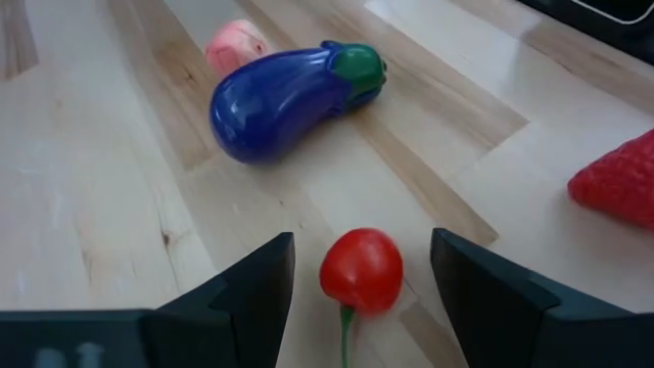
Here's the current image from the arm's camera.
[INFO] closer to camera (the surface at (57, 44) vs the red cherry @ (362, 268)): the red cherry @ (362, 268)
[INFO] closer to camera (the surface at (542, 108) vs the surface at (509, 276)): the surface at (509, 276)
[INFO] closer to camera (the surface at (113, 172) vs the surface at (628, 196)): the surface at (628, 196)
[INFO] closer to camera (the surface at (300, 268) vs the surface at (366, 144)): the surface at (300, 268)
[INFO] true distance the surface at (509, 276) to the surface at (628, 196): 2 inches
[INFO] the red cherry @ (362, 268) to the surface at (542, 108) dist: 4 inches
